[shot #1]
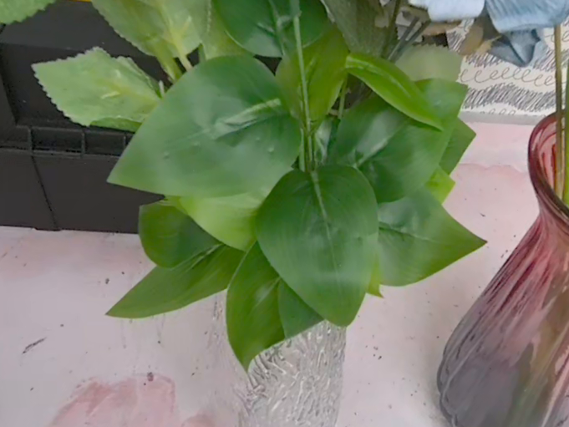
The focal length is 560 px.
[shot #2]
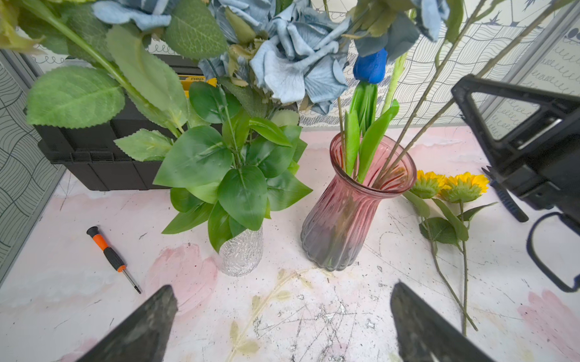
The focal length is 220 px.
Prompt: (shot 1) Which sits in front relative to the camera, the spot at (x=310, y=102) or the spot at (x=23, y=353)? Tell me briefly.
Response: That's the spot at (x=310, y=102).

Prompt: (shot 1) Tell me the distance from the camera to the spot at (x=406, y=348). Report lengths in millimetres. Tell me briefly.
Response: It's roughly 423 mm from the lens.

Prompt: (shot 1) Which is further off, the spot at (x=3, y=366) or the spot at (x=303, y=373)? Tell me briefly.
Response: I think the spot at (x=3, y=366).

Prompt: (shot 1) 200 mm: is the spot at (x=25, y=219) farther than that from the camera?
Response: Yes

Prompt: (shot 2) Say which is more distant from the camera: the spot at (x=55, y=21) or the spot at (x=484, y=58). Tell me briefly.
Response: Farther: the spot at (x=484, y=58)

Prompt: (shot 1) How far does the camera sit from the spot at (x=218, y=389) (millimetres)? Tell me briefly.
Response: The spot at (x=218, y=389) sits about 350 mm away.

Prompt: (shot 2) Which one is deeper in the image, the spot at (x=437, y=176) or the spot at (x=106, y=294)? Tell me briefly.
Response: The more distant is the spot at (x=437, y=176).

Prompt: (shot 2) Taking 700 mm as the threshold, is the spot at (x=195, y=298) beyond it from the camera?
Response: No

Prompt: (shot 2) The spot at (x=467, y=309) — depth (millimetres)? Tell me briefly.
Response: The depth is 382 mm.

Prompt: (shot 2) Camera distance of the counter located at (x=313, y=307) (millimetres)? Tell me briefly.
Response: 352 mm.

